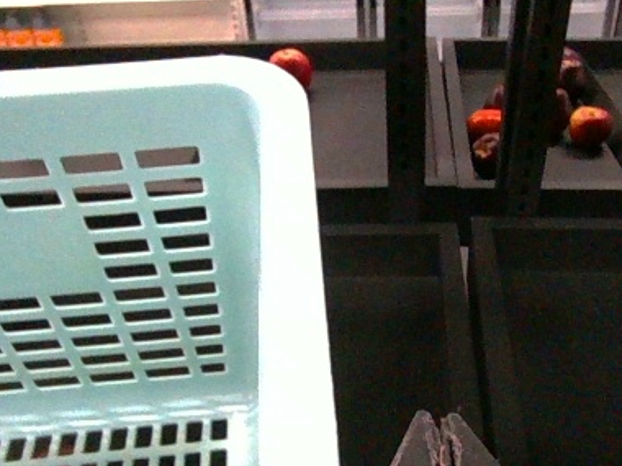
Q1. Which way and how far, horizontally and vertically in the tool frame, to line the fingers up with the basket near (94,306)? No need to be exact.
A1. 152 millimeters to the left / 98 millimeters down

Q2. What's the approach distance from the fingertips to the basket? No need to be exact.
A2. 198 millimeters

